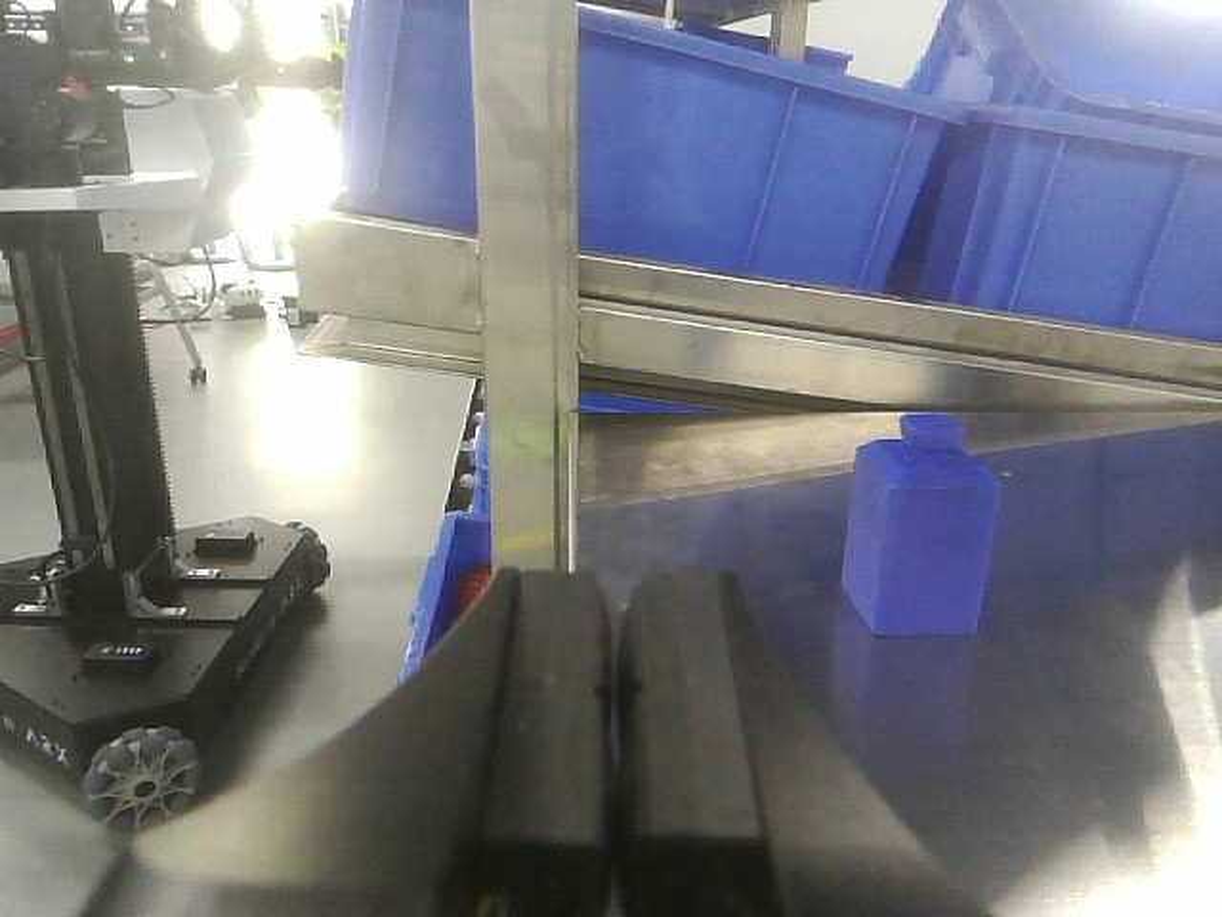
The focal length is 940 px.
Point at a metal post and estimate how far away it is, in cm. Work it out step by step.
Location: (524, 39)
Edge pixels: (481, 284), (575, 284)
Size in pixels = 575 - 481 = 94 px
Physical size ~ 6.1 cm
Distance from the camera = focal length * physical size / size in pixels = 940 * 6.1 / 94 = 61.0 cm
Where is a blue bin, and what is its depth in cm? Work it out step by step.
Location: (1075, 218)
Edge pixels: (1068, 320), (1098, 118)
Size in pixels = sqrt((1098 - 1068)**2 + (320 - 118)**2) = 204 px
Physical size ~ 15.1 cm
Distance from the camera = focal length * physical size / size in pixels = 940 * 15.1 / 204 = 69.6 cm
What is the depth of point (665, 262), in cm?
69.1
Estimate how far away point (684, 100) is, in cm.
69.7
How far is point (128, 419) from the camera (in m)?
1.43
